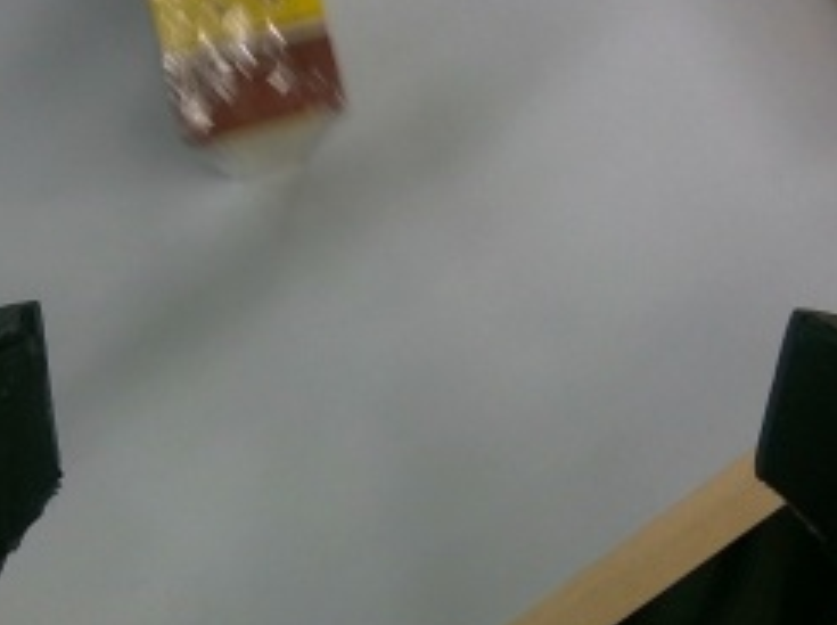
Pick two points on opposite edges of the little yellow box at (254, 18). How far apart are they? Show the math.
True size ≈ 2.2 cm
Endpoints: (157, 42), (323, 2)
Size in pixels = √((323 − 157)² + (42 − 2)²) = 171 px
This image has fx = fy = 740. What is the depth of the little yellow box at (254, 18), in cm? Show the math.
Distance from the camera = focal length × true size ÷ size in pixels = 740 × 2.2 ÷ 171 = 9.5 cm
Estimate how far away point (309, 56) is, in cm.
9.8
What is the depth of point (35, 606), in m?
0.24
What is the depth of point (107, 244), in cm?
22.1
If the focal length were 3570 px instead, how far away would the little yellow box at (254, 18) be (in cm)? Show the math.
Distance from the camera = focal length × true size ÷ size in pixels = 3570 × 2.2 ÷ 171 = 45.9 cm
